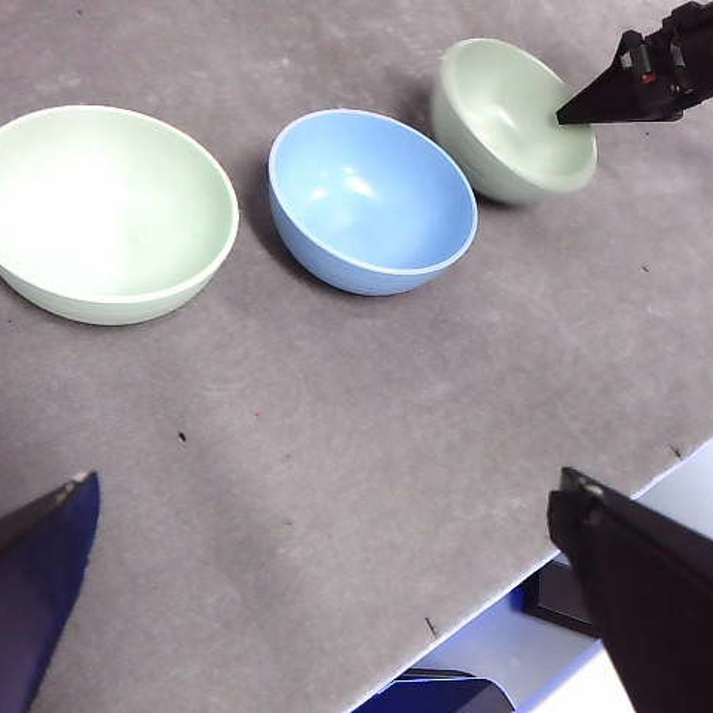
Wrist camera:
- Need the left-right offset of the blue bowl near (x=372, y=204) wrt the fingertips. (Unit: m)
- 0.030 m right
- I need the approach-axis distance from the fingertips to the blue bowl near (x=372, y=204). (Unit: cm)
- 36.8 cm
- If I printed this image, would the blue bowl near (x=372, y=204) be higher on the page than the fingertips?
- yes
